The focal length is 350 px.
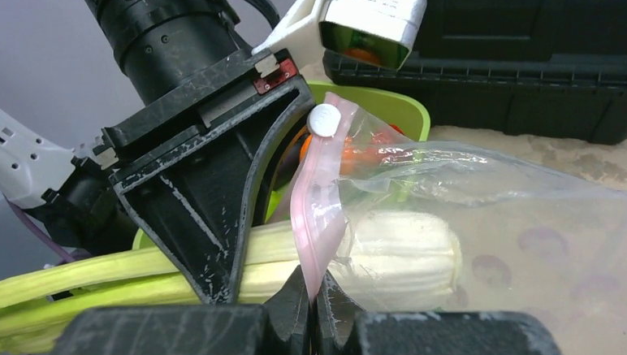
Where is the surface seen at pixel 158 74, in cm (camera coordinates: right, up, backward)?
(-7.3, 4.8, -16.6)

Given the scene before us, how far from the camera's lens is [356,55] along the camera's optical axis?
0.178 meters

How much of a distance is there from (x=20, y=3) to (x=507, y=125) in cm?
72.4

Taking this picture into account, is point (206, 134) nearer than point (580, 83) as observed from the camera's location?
Yes

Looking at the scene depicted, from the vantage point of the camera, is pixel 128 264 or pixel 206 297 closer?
pixel 206 297

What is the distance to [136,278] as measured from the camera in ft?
0.651

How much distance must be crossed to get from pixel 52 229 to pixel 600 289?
0.567 meters

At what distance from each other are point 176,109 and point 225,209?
0.164ft

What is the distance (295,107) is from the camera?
0.160 meters

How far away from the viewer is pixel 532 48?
39.4 centimetres

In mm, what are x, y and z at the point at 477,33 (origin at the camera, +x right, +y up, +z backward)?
(192, 167, -407)

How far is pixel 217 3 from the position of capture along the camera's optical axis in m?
0.186

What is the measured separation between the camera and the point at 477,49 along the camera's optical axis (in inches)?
16.39

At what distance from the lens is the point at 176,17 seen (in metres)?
0.167

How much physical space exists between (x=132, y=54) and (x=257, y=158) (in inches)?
3.15

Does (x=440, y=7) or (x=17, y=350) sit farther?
(x=440, y=7)

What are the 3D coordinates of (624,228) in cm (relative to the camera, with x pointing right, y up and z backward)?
(31.7, -5.2, -34.9)

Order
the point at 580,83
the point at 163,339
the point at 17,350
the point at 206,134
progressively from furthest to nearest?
the point at 580,83, the point at 17,350, the point at 206,134, the point at 163,339

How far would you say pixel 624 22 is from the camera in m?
0.351

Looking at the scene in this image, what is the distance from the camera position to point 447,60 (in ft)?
1.438

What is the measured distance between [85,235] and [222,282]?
0.324m

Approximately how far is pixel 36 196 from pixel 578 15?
591 millimetres

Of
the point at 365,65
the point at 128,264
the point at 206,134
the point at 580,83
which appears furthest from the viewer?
the point at 365,65
